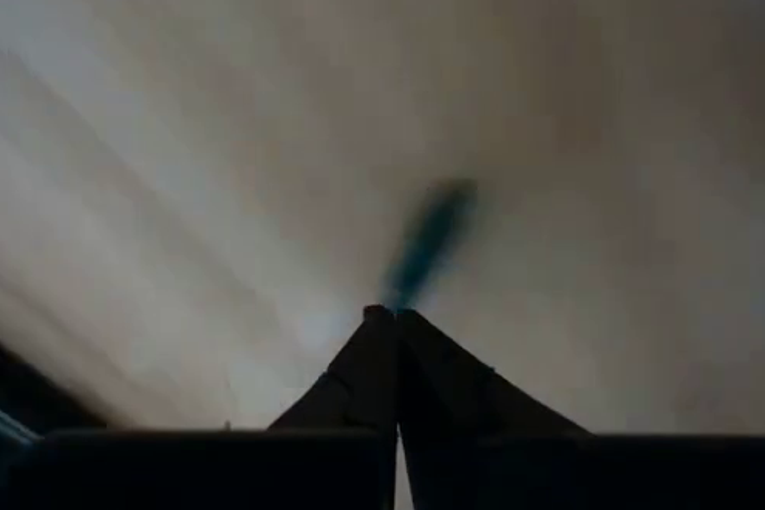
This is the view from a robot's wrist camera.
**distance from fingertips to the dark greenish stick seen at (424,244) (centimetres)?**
2.1

